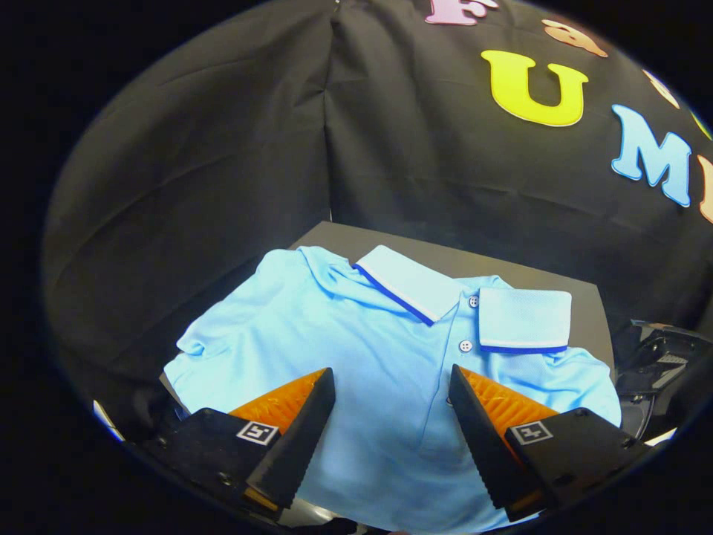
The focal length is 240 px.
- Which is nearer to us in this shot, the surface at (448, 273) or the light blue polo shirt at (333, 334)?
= light blue polo shirt at (333, 334)
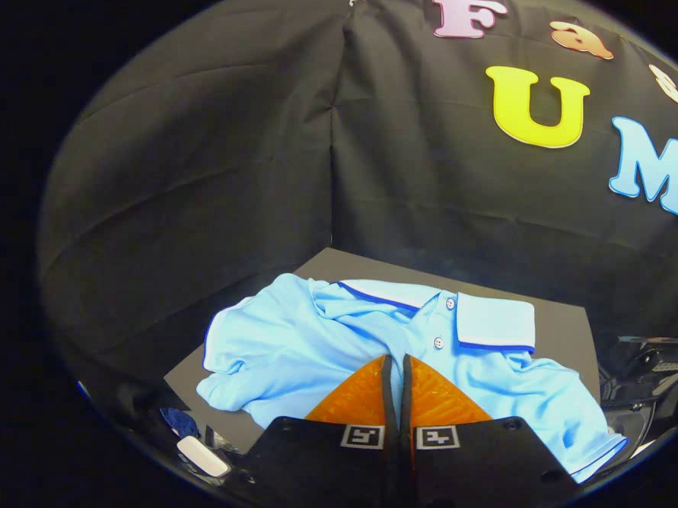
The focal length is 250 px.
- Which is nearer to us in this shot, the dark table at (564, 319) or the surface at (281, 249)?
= dark table at (564, 319)
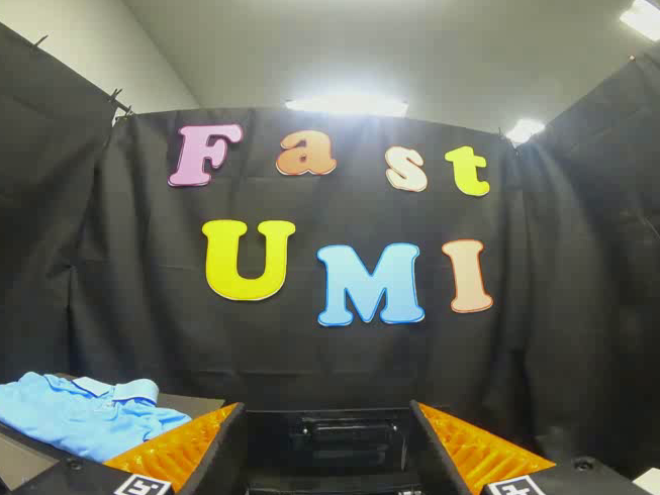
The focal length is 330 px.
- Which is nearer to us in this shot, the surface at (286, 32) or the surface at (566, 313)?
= surface at (566, 313)
